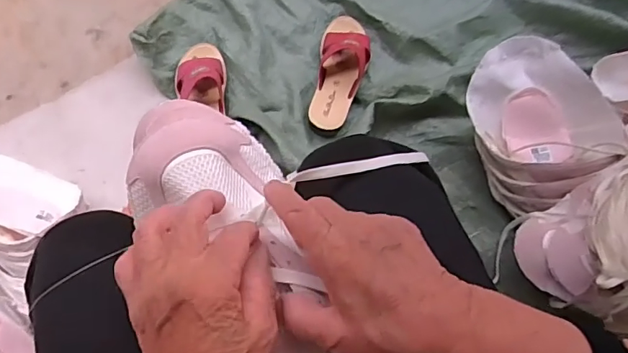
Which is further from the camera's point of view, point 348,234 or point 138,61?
point 138,61

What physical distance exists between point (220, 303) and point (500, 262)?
2.103 ft

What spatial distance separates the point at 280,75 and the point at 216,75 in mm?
137

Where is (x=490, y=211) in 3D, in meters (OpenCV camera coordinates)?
(0.278, 0.056, 0.827)

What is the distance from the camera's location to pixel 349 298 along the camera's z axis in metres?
0.266

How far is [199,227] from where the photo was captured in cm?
28.1

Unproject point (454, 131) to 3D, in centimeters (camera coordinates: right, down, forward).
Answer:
(23.2, -7.7, 85.5)

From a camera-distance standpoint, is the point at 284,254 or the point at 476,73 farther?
the point at 476,73

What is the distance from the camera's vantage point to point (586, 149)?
28.76 inches

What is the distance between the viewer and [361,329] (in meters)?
0.265

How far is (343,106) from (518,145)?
0.905 ft

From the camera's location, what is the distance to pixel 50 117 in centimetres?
81.8

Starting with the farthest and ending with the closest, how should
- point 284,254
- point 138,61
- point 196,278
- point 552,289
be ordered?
1. point 138,61
2. point 552,289
3. point 284,254
4. point 196,278

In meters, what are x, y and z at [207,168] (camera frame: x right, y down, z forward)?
(-0.075, -0.006, 0.339)

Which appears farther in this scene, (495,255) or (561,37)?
(561,37)

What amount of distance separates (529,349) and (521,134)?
587 millimetres

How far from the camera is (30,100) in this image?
2.724 ft

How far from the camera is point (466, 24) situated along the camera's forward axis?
0.915 meters

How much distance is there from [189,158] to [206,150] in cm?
1.3

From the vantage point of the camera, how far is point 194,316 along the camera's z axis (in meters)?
0.248

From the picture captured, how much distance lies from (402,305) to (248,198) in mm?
139

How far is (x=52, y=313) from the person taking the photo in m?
0.364

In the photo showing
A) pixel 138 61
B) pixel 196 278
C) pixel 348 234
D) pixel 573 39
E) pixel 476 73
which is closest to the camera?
pixel 196 278
